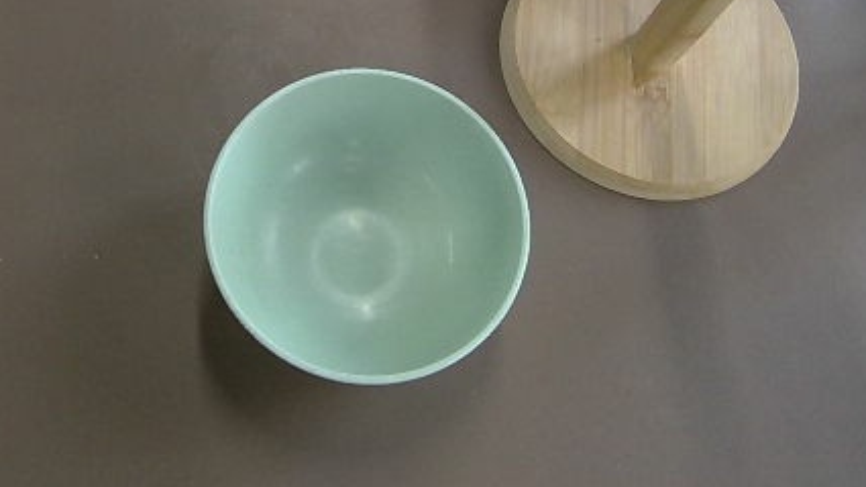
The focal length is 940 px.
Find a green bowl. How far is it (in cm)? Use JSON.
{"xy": [365, 233], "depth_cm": 43.0}
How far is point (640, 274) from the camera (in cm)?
44.0
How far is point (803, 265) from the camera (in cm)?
44.4
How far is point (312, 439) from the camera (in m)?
0.407
